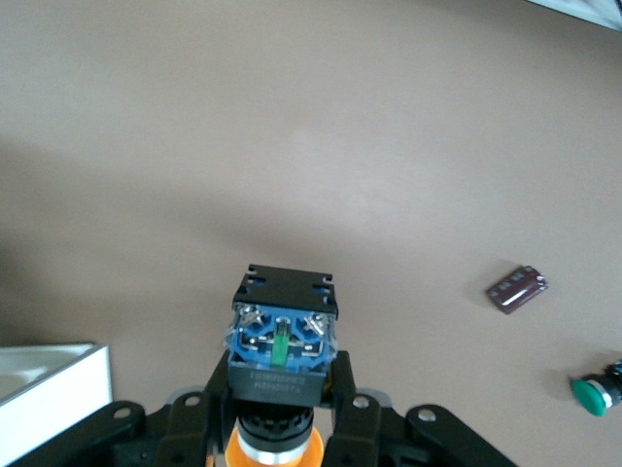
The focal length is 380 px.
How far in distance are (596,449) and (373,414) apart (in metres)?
0.471

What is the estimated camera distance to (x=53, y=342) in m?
0.440

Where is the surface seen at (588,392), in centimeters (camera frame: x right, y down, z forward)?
(29.0, 16.6, 39.3)

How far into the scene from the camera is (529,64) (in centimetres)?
38.8

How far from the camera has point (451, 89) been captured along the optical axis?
1.293 ft

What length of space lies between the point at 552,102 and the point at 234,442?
0.432 metres

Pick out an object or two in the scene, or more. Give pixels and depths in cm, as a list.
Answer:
- yellow button (280,341): 12.5 cm
- green button (595,395): 38.9 cm

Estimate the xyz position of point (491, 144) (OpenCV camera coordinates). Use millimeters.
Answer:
(189, -96, 397)

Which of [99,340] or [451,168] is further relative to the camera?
[99,340]

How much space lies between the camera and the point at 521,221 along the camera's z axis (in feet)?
1.318

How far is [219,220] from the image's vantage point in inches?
16.47

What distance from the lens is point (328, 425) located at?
434 mm

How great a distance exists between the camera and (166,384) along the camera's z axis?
43.8 centimetres

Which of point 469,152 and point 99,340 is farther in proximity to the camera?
point 99,340

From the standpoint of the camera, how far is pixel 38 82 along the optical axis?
414mm

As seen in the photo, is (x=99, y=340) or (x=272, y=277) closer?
(x=272, y=277)

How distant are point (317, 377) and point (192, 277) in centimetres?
32.9
